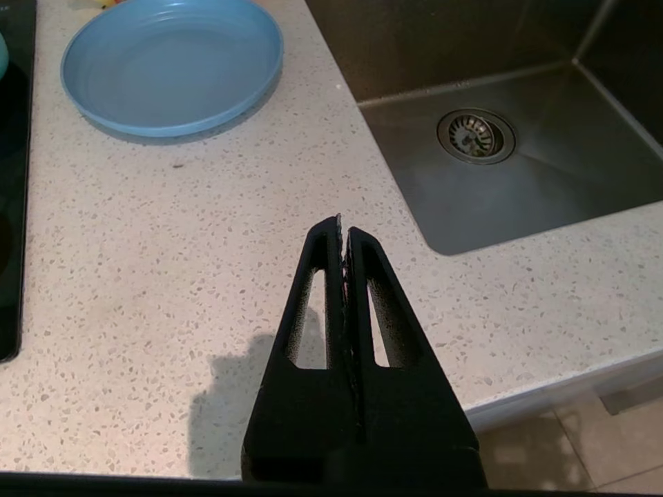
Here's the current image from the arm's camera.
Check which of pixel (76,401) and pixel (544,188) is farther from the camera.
pixel (544,188)

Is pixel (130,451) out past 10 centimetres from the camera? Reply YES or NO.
YES

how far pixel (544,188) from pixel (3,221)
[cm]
66

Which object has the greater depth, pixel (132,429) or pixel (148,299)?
pixel (148,299)

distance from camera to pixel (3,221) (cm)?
33

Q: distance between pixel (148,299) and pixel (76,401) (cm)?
8

